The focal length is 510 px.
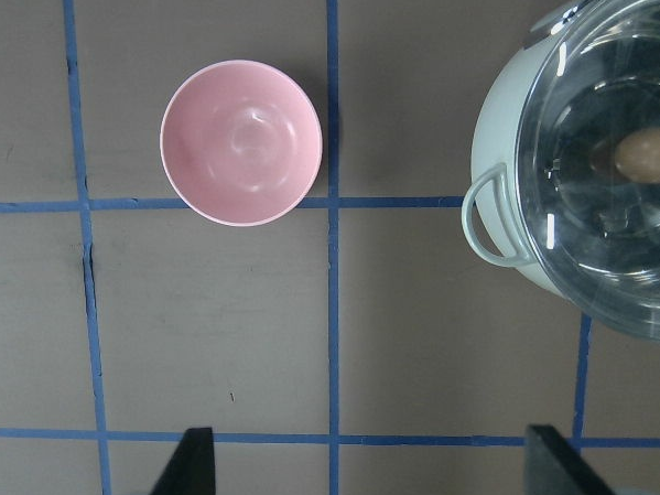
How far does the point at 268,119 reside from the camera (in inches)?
18.15

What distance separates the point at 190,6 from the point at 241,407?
38.3 cm

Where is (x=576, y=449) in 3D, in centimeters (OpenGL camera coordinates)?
(24.4, -19.9, -50.1)

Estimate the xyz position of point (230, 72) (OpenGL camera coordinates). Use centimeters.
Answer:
(-8.1, 14.3, -41.8)

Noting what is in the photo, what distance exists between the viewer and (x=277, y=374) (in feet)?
1.66

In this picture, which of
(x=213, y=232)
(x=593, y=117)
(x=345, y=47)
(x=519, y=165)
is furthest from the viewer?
(x=213, y=232)

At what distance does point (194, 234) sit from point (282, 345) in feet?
0.45

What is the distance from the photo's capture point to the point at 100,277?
50.0cm

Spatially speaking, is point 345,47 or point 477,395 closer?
point 345,47

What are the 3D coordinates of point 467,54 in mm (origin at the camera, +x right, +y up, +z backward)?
(122, 171, -453)

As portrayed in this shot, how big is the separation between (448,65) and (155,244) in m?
0.32

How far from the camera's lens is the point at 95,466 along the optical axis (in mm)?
530

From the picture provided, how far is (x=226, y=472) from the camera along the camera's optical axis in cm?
52.4

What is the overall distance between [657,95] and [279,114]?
1.019ft

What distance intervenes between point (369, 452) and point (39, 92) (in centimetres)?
47.2

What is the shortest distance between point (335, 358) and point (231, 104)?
0.26 metres

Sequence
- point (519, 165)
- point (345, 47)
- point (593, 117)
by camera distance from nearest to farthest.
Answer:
point (519, 165) → point (593, 117) → point (345, 47)

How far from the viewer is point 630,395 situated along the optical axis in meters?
0.49

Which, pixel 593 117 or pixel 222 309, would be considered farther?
pixel 222 309

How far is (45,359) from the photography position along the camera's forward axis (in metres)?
0.52

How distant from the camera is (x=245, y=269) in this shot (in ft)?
1.61

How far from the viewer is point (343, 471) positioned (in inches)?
20.34

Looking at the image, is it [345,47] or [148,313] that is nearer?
[345,47]
